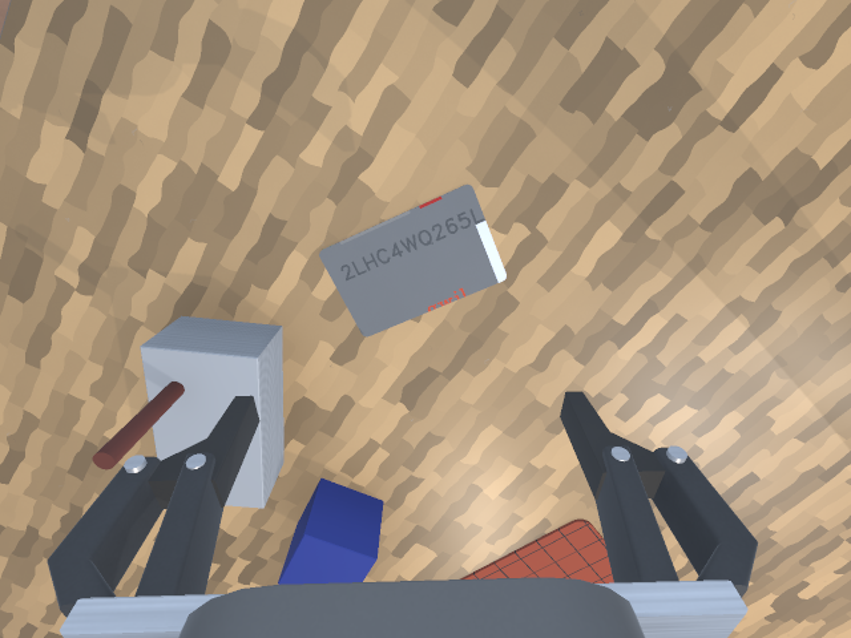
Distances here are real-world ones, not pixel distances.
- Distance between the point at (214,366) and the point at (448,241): 130 mm
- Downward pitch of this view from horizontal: 68 deg
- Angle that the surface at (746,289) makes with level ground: 0 deg
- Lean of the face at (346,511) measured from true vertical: 0 deg
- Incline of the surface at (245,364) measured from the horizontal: 1 deg
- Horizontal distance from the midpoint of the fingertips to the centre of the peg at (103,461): 122 mm
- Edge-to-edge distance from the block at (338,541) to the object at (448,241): 107 mm
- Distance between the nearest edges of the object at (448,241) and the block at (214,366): 38 mm
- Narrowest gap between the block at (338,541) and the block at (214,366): 26 mm
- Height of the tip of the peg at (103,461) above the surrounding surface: 52 mm
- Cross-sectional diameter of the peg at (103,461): 8 mm
